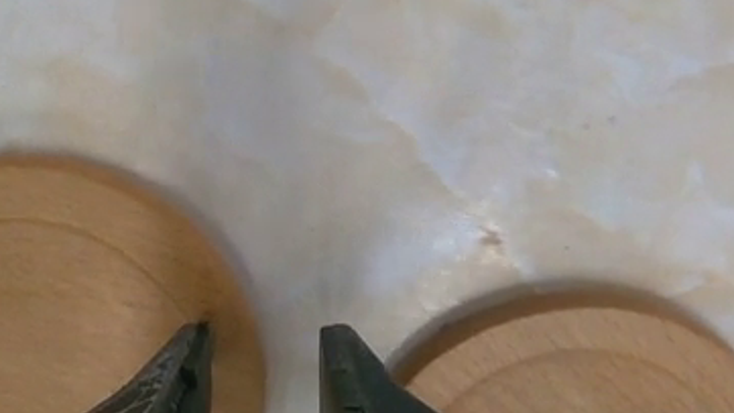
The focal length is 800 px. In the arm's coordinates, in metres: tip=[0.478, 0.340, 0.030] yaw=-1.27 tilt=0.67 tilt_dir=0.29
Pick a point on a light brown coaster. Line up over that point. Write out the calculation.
Light brown coaster: at (9, 289)
Going straight down, the gripper lands at: (266, 322)
Gap right in the image ≈ -0.048 m
Gap up in the image ≈ 0.008 m
Image right, in the arm's axes = (cos(yaw), sin(yaw)) = (cos(-1.27), sin(-1.27)) = (0.296, -0.955)
Image up, in the arm's axes = (-sin(yaw), cos(yaw)) = (0.955, 0.296)
Move = gap right * image right + gap up * image up = -0.048 * (0.296, -0.955) + 0.008 * (0.955, 0.296) = (-0.007, 0.048) m
New position = tip + move = (0.478, 0.340) + (-0.007, 0.048) = (0.471, 0.388) m
Length of the move = sqrt((-0.007)^2 + 0.048^2) = 0.049 m
Lined up before the move (within 0.02 m)? 0.049 >= 0.02, so no
